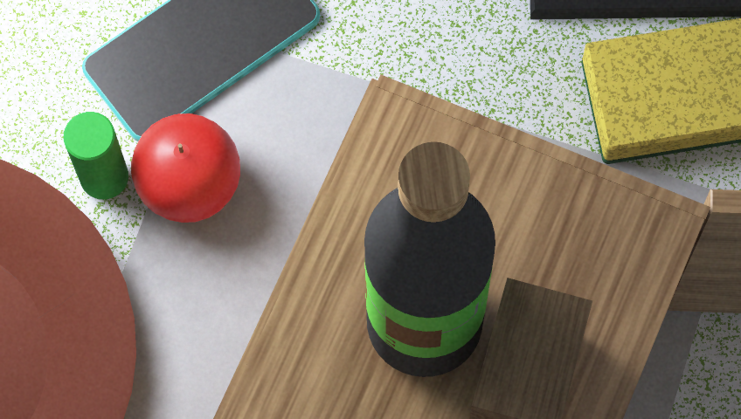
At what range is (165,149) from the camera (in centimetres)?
132.0

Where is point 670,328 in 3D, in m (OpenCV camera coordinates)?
(0.182, 0.072, 1.346)

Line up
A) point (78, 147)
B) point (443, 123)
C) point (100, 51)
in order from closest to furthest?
point (443, 123) < point (78, 147) < point (100, 51)

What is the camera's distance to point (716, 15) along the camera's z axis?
1.404 metres

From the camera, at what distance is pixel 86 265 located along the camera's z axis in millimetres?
1343

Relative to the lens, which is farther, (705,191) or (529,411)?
(705,191)

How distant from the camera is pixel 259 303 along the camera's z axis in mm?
1353

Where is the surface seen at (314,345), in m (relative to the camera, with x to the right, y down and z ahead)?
(-0.029, 0.070, 1.145)

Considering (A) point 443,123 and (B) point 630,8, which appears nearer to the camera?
(A) point 443,123

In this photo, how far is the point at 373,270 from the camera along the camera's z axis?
1.012 m

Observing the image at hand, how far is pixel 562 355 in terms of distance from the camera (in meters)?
1.075

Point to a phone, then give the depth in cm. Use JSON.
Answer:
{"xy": [190, 54], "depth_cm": 139.5}

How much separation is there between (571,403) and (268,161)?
323 millimetres

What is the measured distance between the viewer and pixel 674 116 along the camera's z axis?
135.8 cm

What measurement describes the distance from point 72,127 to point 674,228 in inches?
14.52

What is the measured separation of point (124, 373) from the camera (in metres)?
1.317

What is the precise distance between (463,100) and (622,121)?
10.3 centimetres

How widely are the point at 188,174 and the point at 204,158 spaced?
1.4cm
